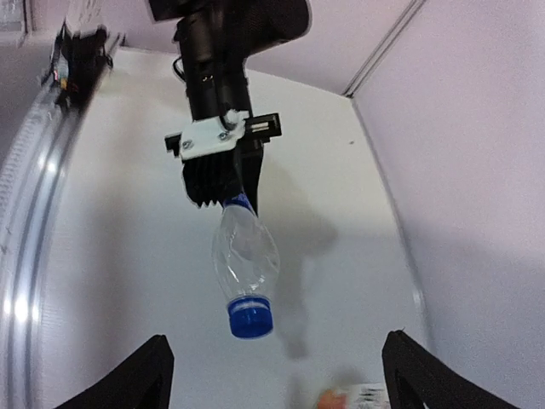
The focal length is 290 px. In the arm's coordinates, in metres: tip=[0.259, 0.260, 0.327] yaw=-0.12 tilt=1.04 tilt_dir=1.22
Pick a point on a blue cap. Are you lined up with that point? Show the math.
Blue cap: pixel (250, 317)
Spot straight below the gripper: (192, 361)
Gap right in the image ≈ 0.017 m
Gap up in the image ≈ 0.029 m
Image right, in the arm's axes = (cos(yaw), sin(yaw)) = (cos(-0.12), sin(-0.12)) = (0.993, -0.120)
Image up, in the arm's axes = (-sin(yaw), cos(yaw)) = (0.120, 0.993)
Move = gap right * image right + gap up * image up = 0.017 * (0.993, -0.120) + 0.029 * (0.120, 0.993) = (0.020, 0.027) m
Target = tip + move = (0.259, 0.260) + (0.020, 0.027) = (0.279, 0.287) m
Distance to move = sqrt(0.020^2 + 0.027^2) = 0.034 m
Lined up (within 0.02 m)? 0.034 >= 0.02, so no
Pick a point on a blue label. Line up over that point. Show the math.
Blue label: pixel (244, 204)
Spot straight below the gripper: (192, 361)
Gap right in the image ≈ 0.011 m
Gap up in the image ≈ 0.122 m
Image right, in the arm's axes = (cos(yaw), sin(yaw)) = (cos(-0.12), sin(-0.12)) = (0.993, -0.120)
Image up, in the arm's axes = (-sin(yaw), cos(yaw)) = (0.120, 0.993)
Move = gap right * image right + gap up * image up = 0.011 * (0.993, -0.120) + 0.122 * (0.120, 0.993) = (0.026, 0.120) m
Target = tip + move = (0.259, 0.260) + (0.026, 0.120) = (0.285, 0.380) m
Distance to move = sqrt(0.026^2 + 0.120^2) = 0.123 m
Lined up already (within 0.02 m)? 0.123 >= 0.02, so no
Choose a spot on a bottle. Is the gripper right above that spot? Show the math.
Bottle: pixel (244, 253)
Spot straight below the gripper: (192, 361)
Gap right in the image ≈ 0.012 m
Gap up in the image ≈ 0.077 m
Image right, in the arm's axes = (cos(yaw), sin(yaw)) = (cos(-0.12), sin(-0.12)) = (0.993, -0.120)
Image up, in the arm's axes = (-sin(yaw), cos(yaw)) = (0.120, 0.993)
Move = gap right * image right + gap up * image up = 0.012 * (0.993, -0.120) + 0.077 * (0.120, 0.993) = (0.021, 0.075) m
Target = tip + move = (0.259, 0.260) + (0.021, 0.075) = (0.280, 0.335) m
Distance to move = sqrt(0.021^2 + 0.075^2) = 0.078 m
Lined up (within 0.02 m)? 0.078 >= 0.02, so no
